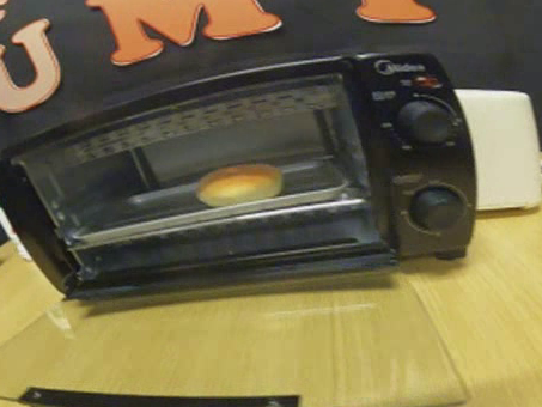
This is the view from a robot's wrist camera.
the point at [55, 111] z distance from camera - 23.6 inches
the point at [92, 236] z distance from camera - 12.4 inches
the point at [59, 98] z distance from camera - 23.4 inches
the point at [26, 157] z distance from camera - 9.7 inches
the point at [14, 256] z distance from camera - 15.4 inches
